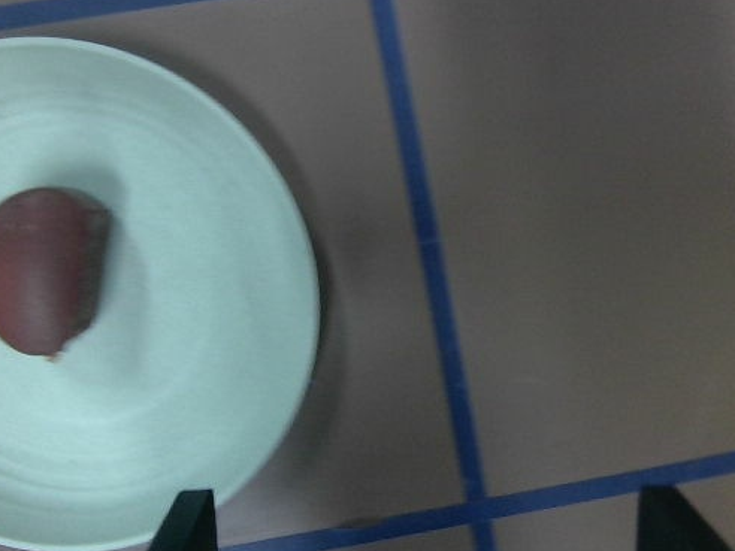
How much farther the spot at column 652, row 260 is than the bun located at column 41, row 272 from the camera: 0.04 m.
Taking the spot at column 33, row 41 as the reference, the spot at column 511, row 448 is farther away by 0.05 m.
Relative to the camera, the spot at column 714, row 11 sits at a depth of 0.28 m.
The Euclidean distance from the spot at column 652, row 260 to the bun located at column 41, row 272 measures 0.24 m.
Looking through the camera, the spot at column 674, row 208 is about 0.29 m away.
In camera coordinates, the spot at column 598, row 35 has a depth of 0.28 m.
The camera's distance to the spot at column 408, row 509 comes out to 0.30 m.
